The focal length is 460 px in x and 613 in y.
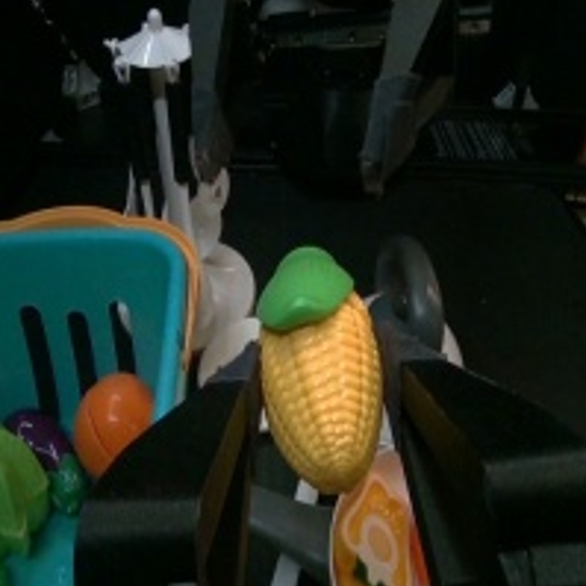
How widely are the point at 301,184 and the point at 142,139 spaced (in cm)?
31.4

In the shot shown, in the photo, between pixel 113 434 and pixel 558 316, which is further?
pixel 558 316

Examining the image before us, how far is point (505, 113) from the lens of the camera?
0.82 m

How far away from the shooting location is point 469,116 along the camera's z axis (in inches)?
32.43

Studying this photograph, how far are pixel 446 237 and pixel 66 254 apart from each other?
0.45 m

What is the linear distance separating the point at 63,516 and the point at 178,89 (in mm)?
270

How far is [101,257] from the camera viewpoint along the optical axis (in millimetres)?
355

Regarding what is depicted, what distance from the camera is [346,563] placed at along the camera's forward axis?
0.858 feet

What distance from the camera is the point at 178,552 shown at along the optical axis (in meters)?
0.07

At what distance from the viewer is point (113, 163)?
0.74 metres

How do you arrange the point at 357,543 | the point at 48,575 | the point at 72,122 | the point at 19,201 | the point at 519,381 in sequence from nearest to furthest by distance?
1. the point at 357,543
2. the point at 48,575
3. the point at 519,381
4. the point at 19,201
5. the point at 72,122

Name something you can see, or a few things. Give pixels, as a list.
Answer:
- toy corn cob (319, 393)
- green husk cap (304, 287)

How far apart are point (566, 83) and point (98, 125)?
0.86 meters

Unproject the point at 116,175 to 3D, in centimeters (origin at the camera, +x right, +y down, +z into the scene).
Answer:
(-27.2, -13.6, 71.8)

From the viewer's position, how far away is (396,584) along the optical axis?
0.855 feet

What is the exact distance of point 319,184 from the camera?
674 mm

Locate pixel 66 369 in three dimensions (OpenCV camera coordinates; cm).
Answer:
(-18.8, 4.8, 39.0)

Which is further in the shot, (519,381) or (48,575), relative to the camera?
(519,381)
